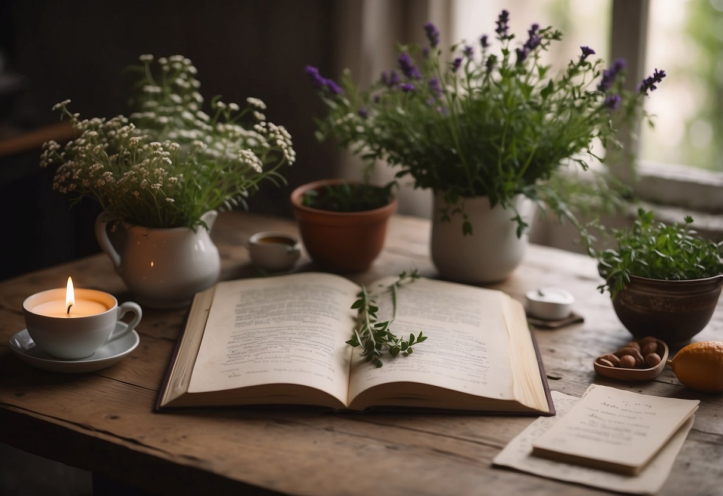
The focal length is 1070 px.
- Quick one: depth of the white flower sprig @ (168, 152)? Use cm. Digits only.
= 119.6
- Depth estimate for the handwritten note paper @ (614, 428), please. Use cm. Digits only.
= 103.7
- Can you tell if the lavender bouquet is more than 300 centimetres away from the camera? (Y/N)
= N
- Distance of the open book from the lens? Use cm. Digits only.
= 110.2
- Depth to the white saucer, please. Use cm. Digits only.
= 112.7
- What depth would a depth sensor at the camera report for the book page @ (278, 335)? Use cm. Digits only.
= 116.0
